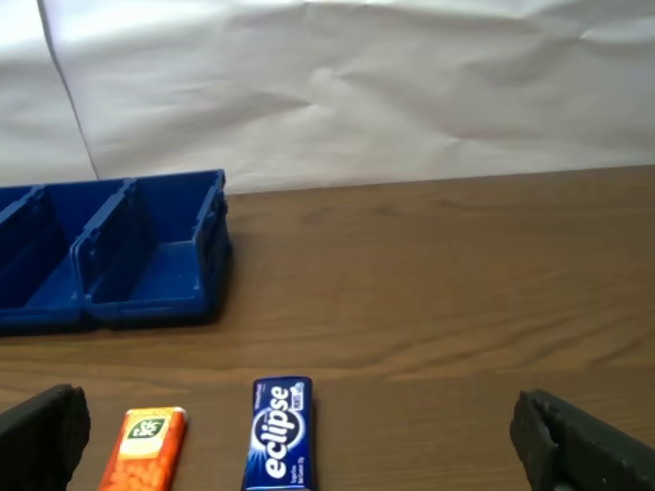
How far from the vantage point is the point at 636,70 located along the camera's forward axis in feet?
1.841

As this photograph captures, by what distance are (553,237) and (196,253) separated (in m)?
0.360

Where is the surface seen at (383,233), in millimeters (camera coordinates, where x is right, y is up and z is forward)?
(61, 13, 509)

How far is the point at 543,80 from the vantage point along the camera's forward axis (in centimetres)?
56.2

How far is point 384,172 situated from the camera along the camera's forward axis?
0.612 m

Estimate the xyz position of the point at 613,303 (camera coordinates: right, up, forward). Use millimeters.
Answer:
(235, -48, 385)

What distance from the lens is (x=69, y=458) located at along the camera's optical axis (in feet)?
0.286

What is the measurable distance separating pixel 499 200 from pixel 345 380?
0.346 metres

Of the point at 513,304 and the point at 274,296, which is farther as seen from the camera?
the point at 274,296

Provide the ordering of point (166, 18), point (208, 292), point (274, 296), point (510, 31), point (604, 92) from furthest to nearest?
point (604, 92) → point (510, 31) → point (166, 18) → point (274, 296) → point (208, 292)

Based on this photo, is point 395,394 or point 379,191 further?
point 379,191

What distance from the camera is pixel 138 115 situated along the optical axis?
20.93 inches

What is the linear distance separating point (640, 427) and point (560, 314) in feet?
0.357

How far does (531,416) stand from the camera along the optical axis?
0.094 meters

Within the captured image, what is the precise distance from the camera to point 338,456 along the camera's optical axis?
271mm

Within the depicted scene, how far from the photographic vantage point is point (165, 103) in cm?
52.6

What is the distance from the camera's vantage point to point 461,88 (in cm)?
56.1

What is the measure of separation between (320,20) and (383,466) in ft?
1.419

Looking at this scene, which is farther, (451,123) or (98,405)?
(451,123)

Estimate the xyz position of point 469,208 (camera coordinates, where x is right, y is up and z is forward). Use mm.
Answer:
(168, 44, 549)

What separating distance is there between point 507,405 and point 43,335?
0.372 metres

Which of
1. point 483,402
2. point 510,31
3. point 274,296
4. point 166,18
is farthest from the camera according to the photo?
point 510,31
